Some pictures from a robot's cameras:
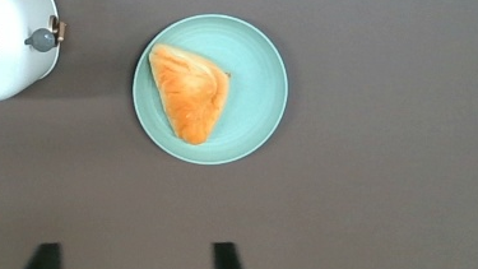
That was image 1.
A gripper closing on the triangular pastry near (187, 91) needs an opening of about 3.8 inches.
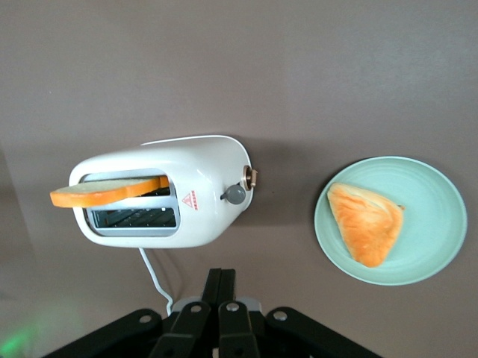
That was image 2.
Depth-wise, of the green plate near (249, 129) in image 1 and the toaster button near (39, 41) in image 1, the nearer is the toaster button.
